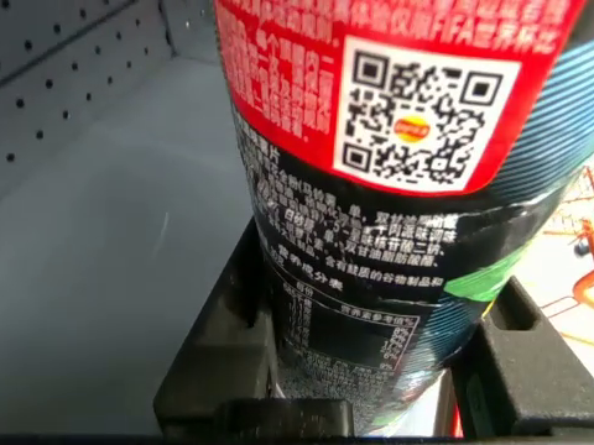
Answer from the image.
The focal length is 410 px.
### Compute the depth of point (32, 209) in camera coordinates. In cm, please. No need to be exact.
I'd estimate 24 centimetres.

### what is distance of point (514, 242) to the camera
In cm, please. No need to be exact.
It's about 6 centimetres away.

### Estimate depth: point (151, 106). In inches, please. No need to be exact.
I'd estimate 12 inches.

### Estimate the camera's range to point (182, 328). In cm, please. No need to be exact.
Around 21 centimetres.

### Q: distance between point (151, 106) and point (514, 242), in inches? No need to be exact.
~12 inches

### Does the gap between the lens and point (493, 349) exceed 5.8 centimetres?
yes

